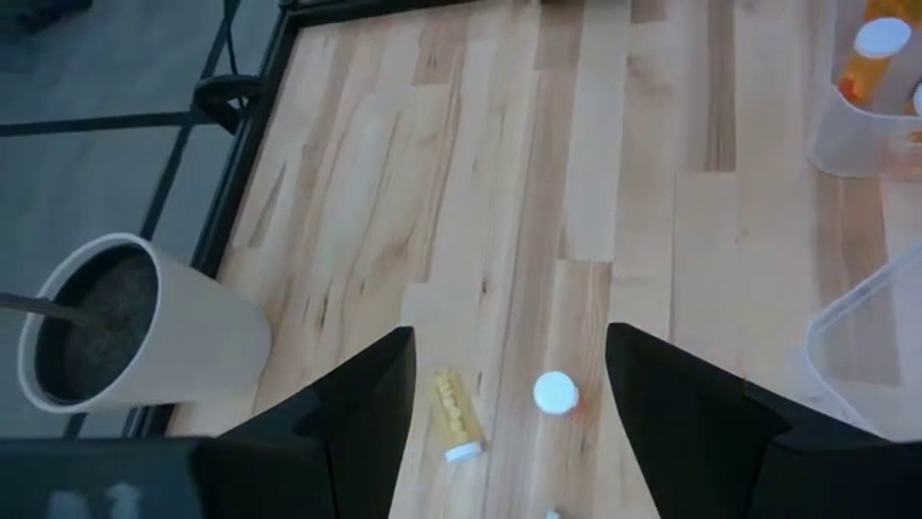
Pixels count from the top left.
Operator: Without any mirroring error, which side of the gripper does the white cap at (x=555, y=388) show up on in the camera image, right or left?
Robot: Right
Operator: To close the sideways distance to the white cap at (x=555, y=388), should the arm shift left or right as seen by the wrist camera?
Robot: Right
